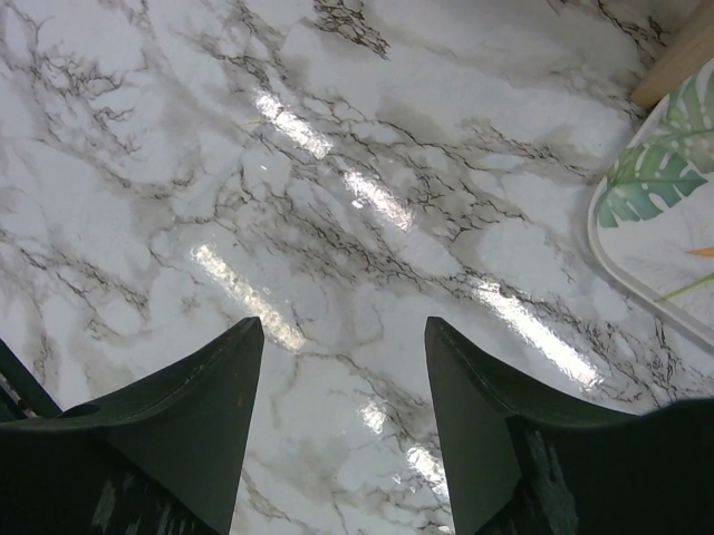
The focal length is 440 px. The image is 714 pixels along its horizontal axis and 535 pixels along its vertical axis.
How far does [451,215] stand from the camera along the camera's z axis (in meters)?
0.305

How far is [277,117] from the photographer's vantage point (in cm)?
32.9

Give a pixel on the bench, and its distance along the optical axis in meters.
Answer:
(335, 167), 0.320 meters

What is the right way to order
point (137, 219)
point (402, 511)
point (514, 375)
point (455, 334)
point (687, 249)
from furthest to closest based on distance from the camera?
point (137, 219)
point (402, 511)
point (687, 249)
point (455, 334)
point (514, 375)

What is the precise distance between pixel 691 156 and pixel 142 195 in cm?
39.1

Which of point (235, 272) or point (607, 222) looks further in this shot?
point (235, 272)

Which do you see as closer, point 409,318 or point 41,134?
point 409,318

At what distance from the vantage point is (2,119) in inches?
14.52

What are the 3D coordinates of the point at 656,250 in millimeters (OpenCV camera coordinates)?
(191, -13, 279)

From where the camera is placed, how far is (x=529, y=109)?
0.981ft

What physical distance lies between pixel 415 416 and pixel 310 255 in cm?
13.6

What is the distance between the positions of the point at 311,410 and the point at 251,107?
0.231m

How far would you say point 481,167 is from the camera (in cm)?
30.3

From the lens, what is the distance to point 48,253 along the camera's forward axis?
0.358 meters

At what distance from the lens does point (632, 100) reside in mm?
288

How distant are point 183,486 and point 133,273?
302mm

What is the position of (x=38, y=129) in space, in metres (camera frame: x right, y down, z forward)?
(-0.270, -0.118, 0.363)

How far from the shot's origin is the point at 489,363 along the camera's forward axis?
10.1 centimetres
